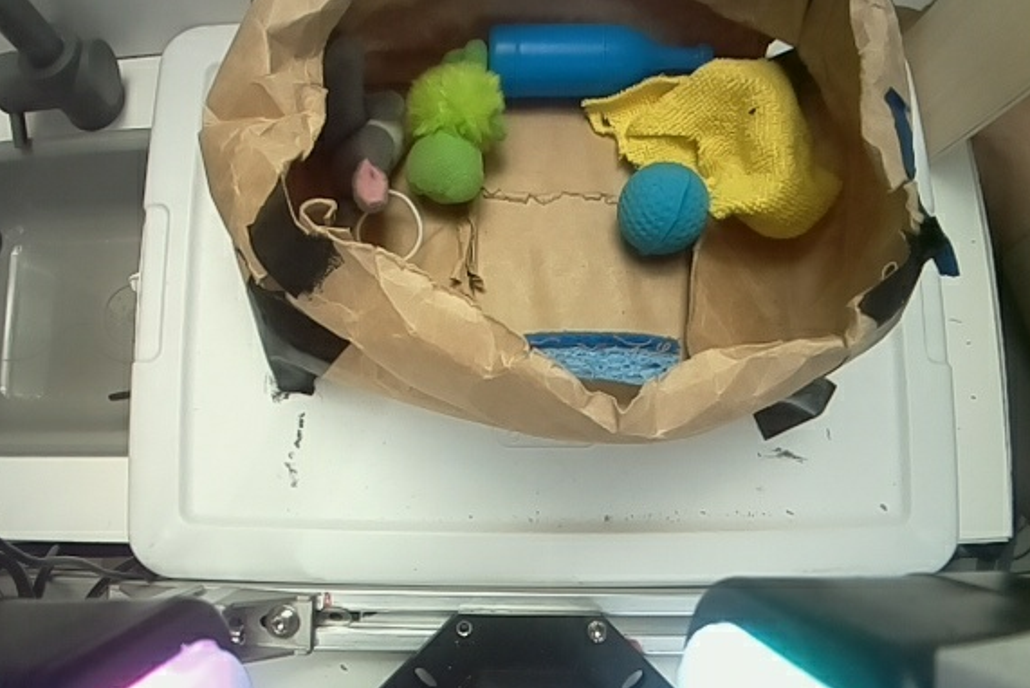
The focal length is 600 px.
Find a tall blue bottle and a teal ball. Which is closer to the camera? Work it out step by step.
Tall blue bottle: at (543, 62), depth ≈ 27.8 cm
Teal ball: at (662, 206), depth ≈ 25.2 cm
Depths: 25.2 < 27.8
Closer: teal ball
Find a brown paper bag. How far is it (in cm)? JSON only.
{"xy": [767, 315], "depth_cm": 28.4}
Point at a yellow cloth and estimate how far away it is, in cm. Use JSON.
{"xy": [727, 121], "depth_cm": 26.3}
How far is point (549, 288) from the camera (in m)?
0.29
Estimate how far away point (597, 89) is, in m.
0.29
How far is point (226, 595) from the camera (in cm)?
28.2
